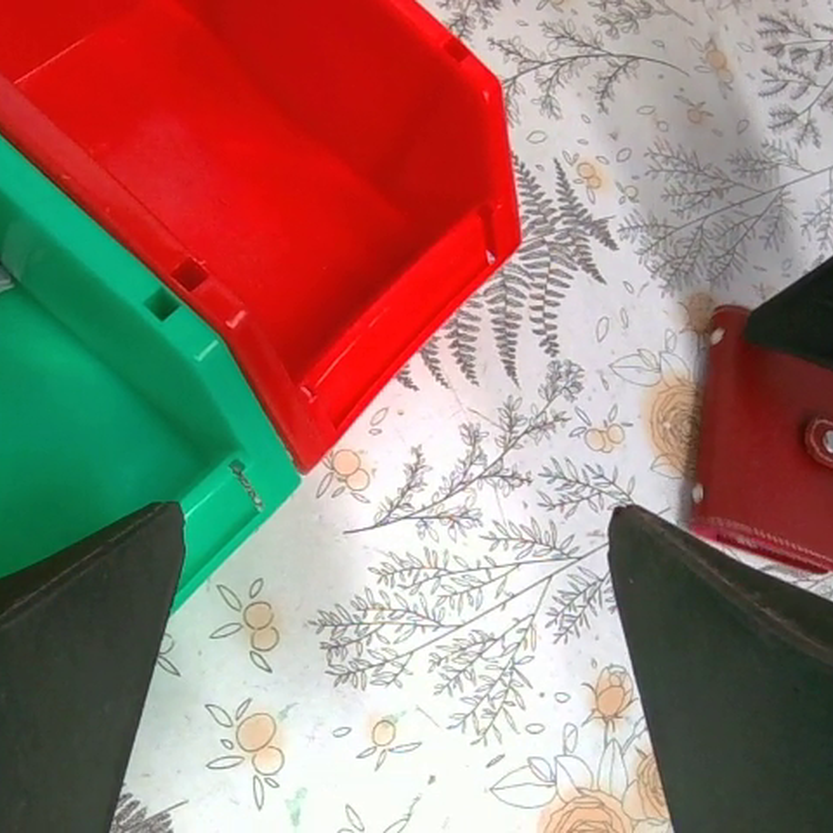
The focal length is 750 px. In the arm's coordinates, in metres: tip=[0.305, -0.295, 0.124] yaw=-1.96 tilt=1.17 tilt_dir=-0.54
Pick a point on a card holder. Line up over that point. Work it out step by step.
Card holder: pixel (785, 412)
Going straight down, the gripper lands at: (290, 567)
Gap right in the image ≈ 0.206 m
Gap up in the image ≈ 0.069 m
Image right, in the arm's axes = (cos(yaw), sin(yaw)) = (cos(-1.96), sin(-1.96)) = (-0.379, -0.925)
Image up, in the arm's axes = (-sin(yaw), cos(yaw)) = (0.925, -0.379)
Move = gap right · image right + gap up · image up = 0.206 · (-0.379, -0.925) + 0.069 · (0.925, -0.379) = (-0.014, -0.217) m
Goal = tip + move = (0.305, -0.295) + (-0.014, -0.217) = (0.291, -0.512) m
Length of the move = √((-0.014)² + (-0.217)²) = 0.217 m
Already lined up (within 0.02 m)? 0.217 ≥ 0.02, so no
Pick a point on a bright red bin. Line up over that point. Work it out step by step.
Bright red bin: pixel (268, 131)
Going straight down, the gripper lands at: (290, 567)
Gap right in the image ≈ -0.018 m
Gap up in the image ≈ 0.165 m
Image right, in the arm's axes = (cos(yaw), sin(yaw)) = (cos(-1.96), sin(-1.96)) = (-0.379, -0.925)
Image up, in the arm's axes = (-sin(yaw), cos(yaw)) = (0.925, -0.379)
Move = gap right · image right + gap up · image up = -0.018 · (-0.379, -0.925) + 0.165 · (0.925, -0.379) = (0.159, -0.046) m
Goal = tip + move = (0.305, -0.295) + (0.159, -0.046) = (0.464, -0.341) m
Length of the move = √(0.159² + (-0.046)²) = 0.166 m
Already lined up (within 0.02 m)? 0.166 ≥ 0.02, so no
